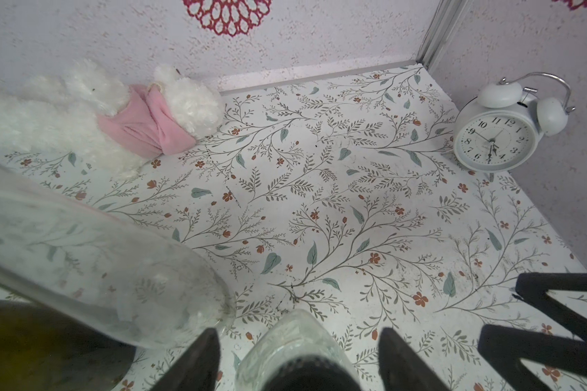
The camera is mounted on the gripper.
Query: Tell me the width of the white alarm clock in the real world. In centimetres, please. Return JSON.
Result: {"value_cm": 11.1}
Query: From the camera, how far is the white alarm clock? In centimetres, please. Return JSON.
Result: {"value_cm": 34.5}
